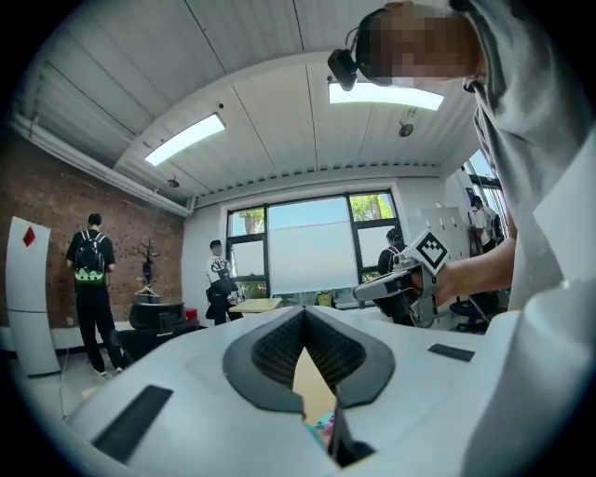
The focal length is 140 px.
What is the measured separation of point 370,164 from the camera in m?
2.23

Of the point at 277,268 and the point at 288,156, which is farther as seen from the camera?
the point at 277,268

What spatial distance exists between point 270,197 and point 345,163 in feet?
4.96

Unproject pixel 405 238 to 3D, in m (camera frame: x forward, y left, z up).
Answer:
(2.203, -1.888, -0.030)

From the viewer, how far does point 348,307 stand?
7.536 ft

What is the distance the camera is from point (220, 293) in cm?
176.3

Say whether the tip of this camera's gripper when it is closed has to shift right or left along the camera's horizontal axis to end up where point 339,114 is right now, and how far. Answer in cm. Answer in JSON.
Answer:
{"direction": "right", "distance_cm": 44.7}

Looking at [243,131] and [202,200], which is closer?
[243,131]

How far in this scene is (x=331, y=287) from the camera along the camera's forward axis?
2.42 metres

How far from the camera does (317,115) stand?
4.385 feet

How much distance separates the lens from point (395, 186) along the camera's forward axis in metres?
2.30

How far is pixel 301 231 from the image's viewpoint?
2686 millimetres

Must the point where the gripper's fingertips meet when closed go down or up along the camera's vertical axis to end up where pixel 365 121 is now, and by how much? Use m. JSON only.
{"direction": "up", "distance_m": 1.527}

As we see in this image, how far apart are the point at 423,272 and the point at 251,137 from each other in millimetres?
2122

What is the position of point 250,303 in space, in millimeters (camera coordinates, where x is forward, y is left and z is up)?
(1905, 739, -977)

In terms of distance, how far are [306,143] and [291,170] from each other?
646mm

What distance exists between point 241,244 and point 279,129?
223.0 centimetres

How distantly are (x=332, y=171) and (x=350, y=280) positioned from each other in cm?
199.5

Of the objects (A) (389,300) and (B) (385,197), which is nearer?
(A) (389,300)

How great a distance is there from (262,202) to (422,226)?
9.447ft

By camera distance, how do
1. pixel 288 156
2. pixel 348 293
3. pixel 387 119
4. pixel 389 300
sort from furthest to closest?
pixel 348 293 > pixel 288 156 > pixel 387 119 > pixel 389 300

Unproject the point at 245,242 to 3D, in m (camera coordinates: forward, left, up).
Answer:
(2.812, 1.157, -0.112)

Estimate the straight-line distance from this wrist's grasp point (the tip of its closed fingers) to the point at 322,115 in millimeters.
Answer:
1954

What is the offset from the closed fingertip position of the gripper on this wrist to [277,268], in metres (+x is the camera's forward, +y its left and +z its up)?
(2.494, 0.442, -0.543)

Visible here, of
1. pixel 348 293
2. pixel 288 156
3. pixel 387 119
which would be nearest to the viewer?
pixel 387 119

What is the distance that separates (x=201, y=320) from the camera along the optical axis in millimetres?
2363

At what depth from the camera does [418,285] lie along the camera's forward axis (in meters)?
0.20
